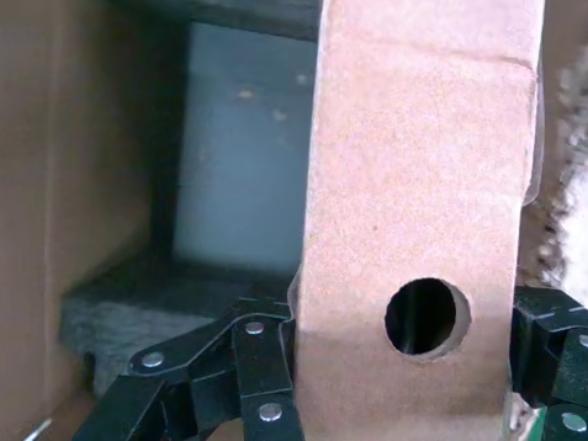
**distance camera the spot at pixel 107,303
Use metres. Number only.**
0.396

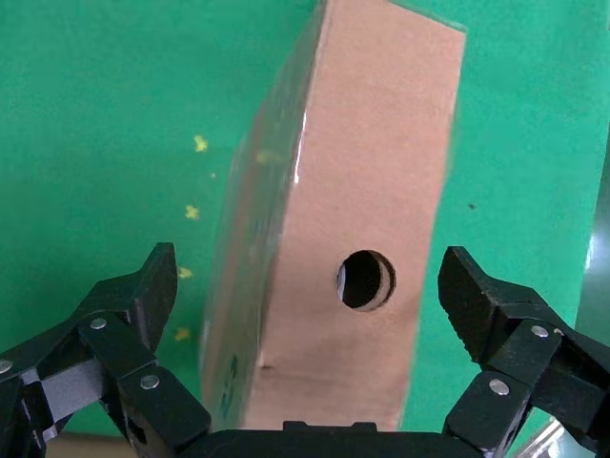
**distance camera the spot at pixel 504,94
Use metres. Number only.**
0.452

